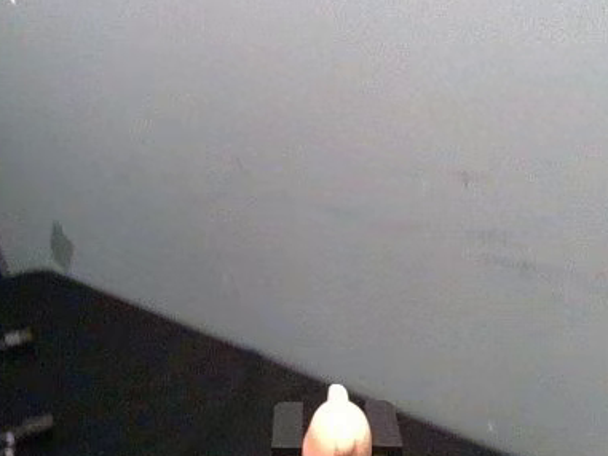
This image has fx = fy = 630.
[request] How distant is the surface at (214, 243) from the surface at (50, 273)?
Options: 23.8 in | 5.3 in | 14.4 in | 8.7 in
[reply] 14.4 in
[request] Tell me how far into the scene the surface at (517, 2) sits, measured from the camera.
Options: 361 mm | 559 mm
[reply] 361 mm
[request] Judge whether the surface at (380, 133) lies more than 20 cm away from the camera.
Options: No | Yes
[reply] Yes
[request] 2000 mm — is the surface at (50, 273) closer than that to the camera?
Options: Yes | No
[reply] Yes
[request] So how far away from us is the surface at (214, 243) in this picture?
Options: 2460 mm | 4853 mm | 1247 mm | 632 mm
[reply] 632 mm
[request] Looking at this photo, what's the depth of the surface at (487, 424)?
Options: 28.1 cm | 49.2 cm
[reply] 49.2 cm
